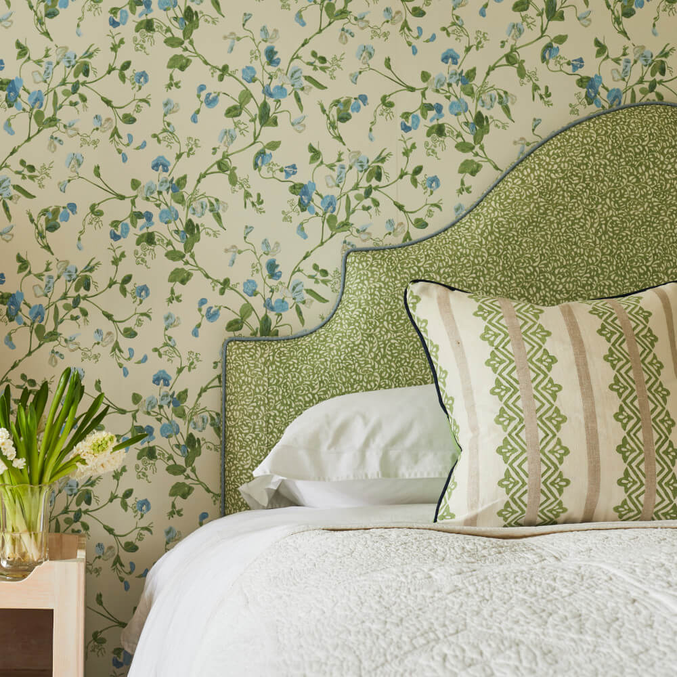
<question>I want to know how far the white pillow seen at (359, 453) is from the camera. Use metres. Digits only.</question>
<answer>2.01</answer>
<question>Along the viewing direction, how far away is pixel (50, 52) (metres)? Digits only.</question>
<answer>2.34</answer>
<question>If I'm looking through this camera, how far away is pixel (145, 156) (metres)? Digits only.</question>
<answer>2.36</answer>
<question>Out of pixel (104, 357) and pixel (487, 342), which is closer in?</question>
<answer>pixel (487, 342)</answer>
